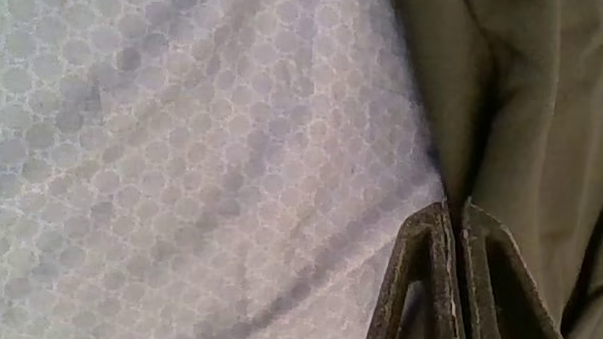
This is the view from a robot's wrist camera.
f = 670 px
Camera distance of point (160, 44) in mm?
196
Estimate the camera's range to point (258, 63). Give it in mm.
213
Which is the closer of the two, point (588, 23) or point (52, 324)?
point (52, 324)
